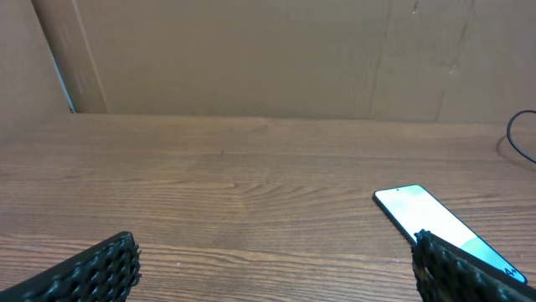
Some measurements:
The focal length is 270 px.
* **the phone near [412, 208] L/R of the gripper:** Right
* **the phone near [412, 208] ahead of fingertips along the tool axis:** 8.1 in
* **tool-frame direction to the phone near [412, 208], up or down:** Down
